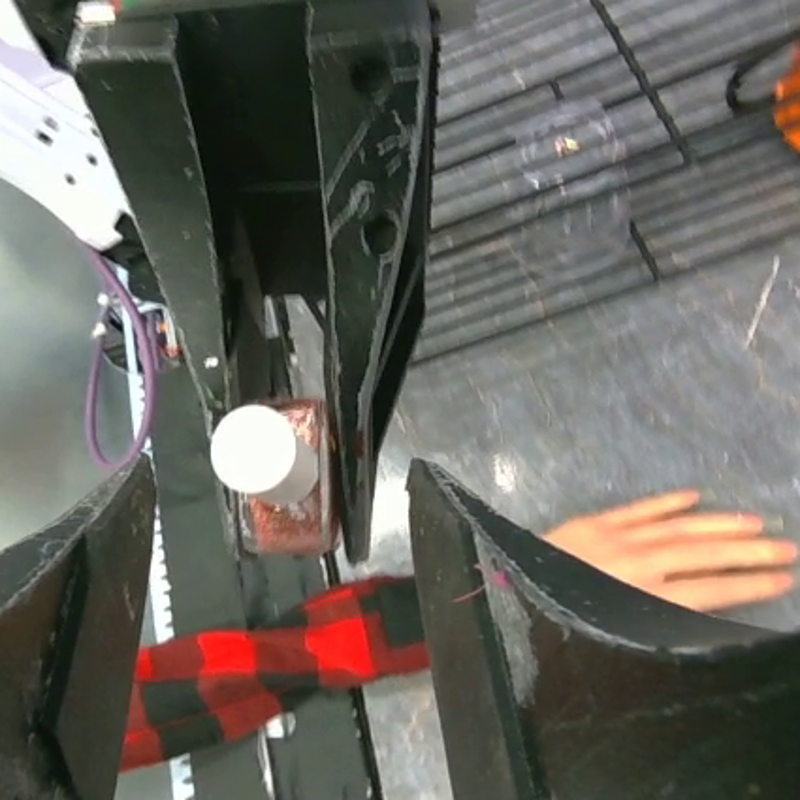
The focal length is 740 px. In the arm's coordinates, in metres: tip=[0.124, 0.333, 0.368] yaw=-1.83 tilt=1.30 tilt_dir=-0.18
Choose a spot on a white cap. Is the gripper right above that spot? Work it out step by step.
White cap: pixel (264, 462)
Where the gripper would land: (282, 480)
Gap right in the picture ≈ 0.002 m
Gap up in the picture ≈ -0.001 m
Picture right, in the arm's axes = (cos(yaw), sin(yaw)) = (cos(-1.83), sin(-1.83)) = (-0.256, -0.967)
Picture up, in the arm's axes = (-sin(yaw), cos(yaw)) = (0.967, -0.256)
Move = gap right · picture right + gap up · picture up = 0.002 · (-0.256, -0.967) + (-0.001) · (0.967, -0.256) = (-0.001, -0.002) m
New position = tip + move = (0.124, 0.333) + (-0.001, -0.002) = (0.123, 0.331) m
Length of the move = √((-0.001)² + (-0.002)²) = 0.002 m
Lined up (within 0.02 m)? 0.002 < 0.02, so yes
